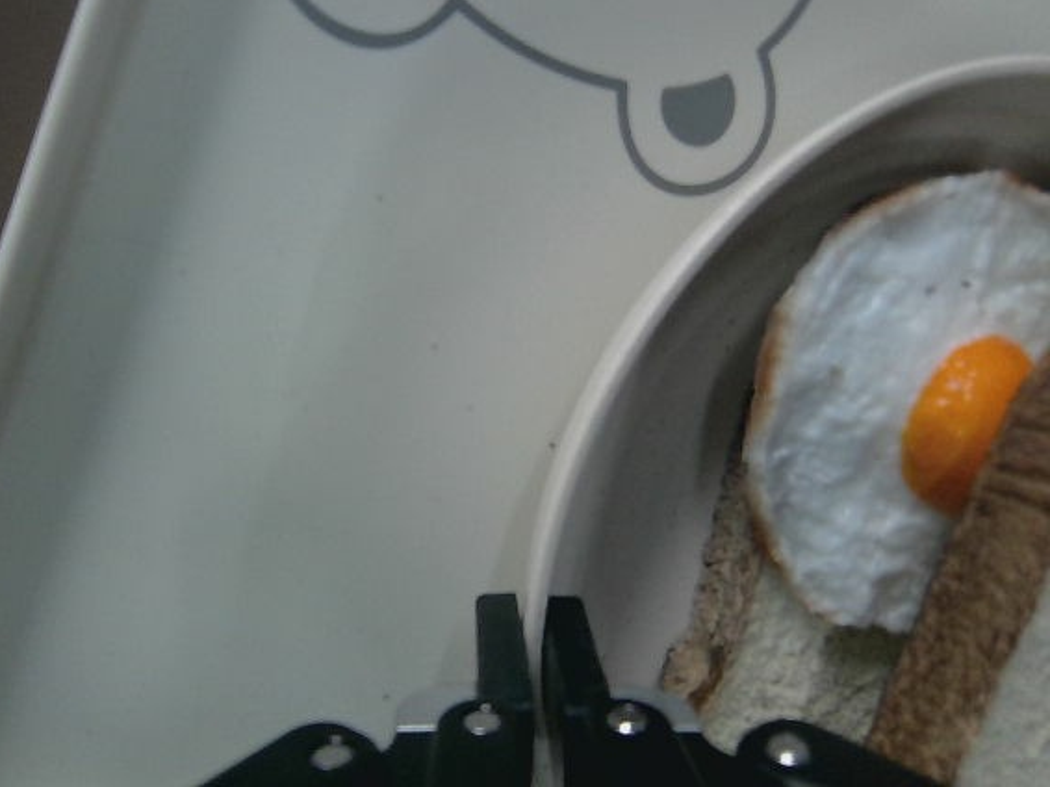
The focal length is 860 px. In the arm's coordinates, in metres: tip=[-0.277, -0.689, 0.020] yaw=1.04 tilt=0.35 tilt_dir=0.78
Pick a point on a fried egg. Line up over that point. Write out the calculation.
Fried egg: at (908, 333)
Going straight down, the gripper lands at: (497, 614)
Offset right in the image: about 0.066 m
Offset up in the image: about 0.059 m
Image right, in the arm's axes = (cos(yaw), sin(yaw)) = (cos(1.04), sin(1.04)) = (0.506, 0.862)
Image up, in the arm's axes = (-sin(yaw), cos(yaw)) = (-0.862, 0.506)
Move = offset right * image right + offset up * image up = 0.066 * (0.506, 0.862) + 0.059 * (-0.862, 0.506) = (-0.017, 0.087) m
Goal = tip + move = (-0.277, -0.689) + (-0.017, 0.087) = (-0.294, -0.602) m
Length of the move = sqrt((-0.017)^2 + 0.087^2) = 0.089 m
Already lined up (within 0.02 m)? 0.089 >= 0.02, so no
